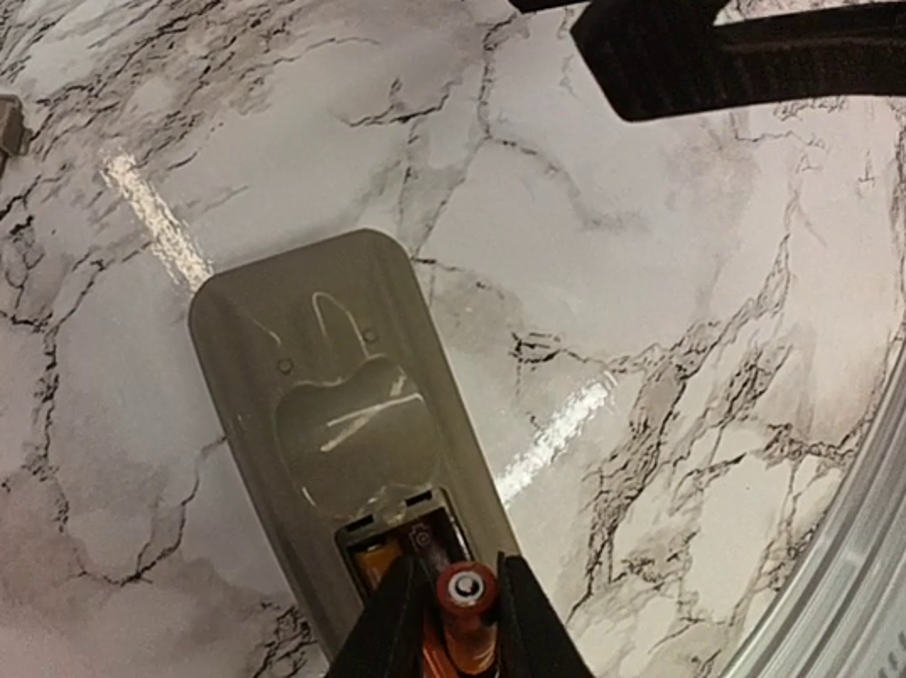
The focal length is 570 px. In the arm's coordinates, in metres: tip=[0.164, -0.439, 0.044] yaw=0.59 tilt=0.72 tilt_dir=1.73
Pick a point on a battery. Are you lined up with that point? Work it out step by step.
Battery: at (464, 592)
Where the gripper would land if lowered straight down: (460, 580)
Gap right in the image: about -0.002 m
Gap up in the image: about 0.000 m
Image right, in the arm's axes = (cos(yaw), sin(yaw)) = (cos(0.59), sin(0.59)) = (0.831, 0.556)
Image up, in the arm's axes = (-sin(yaw), cos(yaw)) = (-0.556, 0.831)
Move = gap right * image right + gap up * image up = -0.002 * (0.831, 0.556) + 0.000 * (-0.556, 0.831) = (-0.002, -0.001) m
New position = tip + move = (0.164, -0.439) + (-0.002, -0.001) = (0.162, -0.440) m
Length of the move = sqrt((-0.002)^2 + (-0.001)^2) = 0.002 m
Lined up (within 0.02 m)? 0.002 < 0.02, so yes
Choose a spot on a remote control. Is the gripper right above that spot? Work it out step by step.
Remote control: at (334, 393)
Where the gripper would land if lowered straight down: (460, 580)
Gap right in the image: about -0.020 m
Gap up in the image: about 0.035 m
Image right, in the arm's axes = (cos(yaw), sin(yaw)) = (cos(0.59), sin(0.59)) = (0.831, 0.556)
Image up, in the arm's axes = (-sin(yaw), cos(yaw)) = (-0.556, 0.831)
Move = gap right * image right + gap up * image up = -0.020 * (0.831, 0.556) + 0.035 * (-0.556, 0.831) = (-0.036, 0.018) m
New position = tip + move = (0.164, -0.439) + (-0.036, 0.018) = (0.128, -0.421) m
Length of the move = sqrt((-0.036)^2 + 0.018^2) = 0.040 m
Lined up (within 0.02 m)? 0.040 >= 0.02, so no
